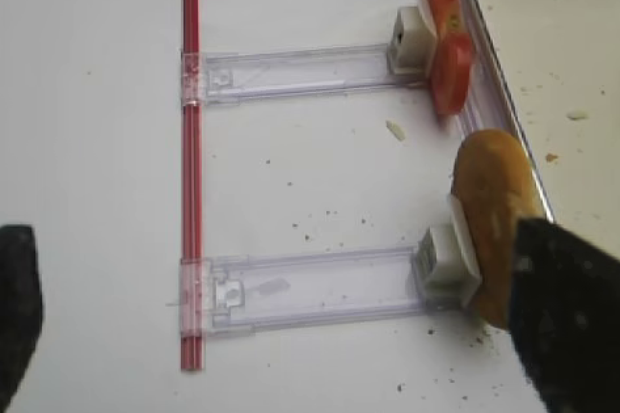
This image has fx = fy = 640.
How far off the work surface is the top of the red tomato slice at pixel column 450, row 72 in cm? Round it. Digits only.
6
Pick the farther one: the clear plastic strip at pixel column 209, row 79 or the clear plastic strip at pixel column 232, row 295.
clear plastic strip at pixel column 209, row 79
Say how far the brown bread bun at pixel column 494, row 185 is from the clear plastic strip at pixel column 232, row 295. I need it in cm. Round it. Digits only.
14
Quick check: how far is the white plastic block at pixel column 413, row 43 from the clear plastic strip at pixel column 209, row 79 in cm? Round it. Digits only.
13
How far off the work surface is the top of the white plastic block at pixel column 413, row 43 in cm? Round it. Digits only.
5
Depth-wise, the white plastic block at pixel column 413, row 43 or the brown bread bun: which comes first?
brown bread bun
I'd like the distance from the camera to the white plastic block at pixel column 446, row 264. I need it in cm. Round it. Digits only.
29
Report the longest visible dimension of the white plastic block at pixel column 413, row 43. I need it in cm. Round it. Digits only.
4
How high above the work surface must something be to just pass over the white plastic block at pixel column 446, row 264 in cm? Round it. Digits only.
5
